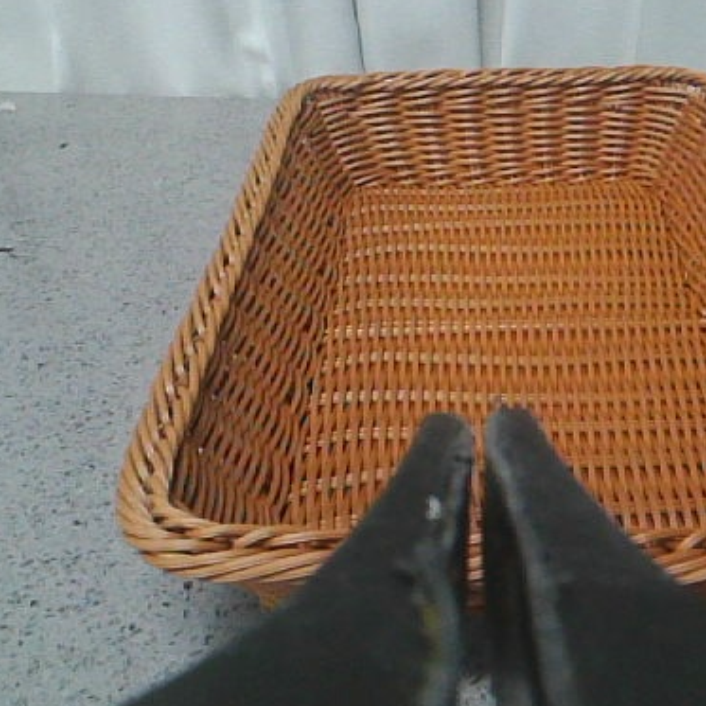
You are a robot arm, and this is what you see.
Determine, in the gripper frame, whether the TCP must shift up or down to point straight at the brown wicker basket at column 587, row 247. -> For pointing at the brown wicker basket at column 587, row 247, the required vertical shift in the gripper's frame is down.
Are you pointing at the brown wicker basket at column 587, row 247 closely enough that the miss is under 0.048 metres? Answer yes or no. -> no
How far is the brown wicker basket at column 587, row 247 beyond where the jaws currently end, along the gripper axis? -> Ignoring sideways offset, the brown wicker basket at column 587, row 247 is ahead of the fingertips along the tool axis by 0.342 metres.
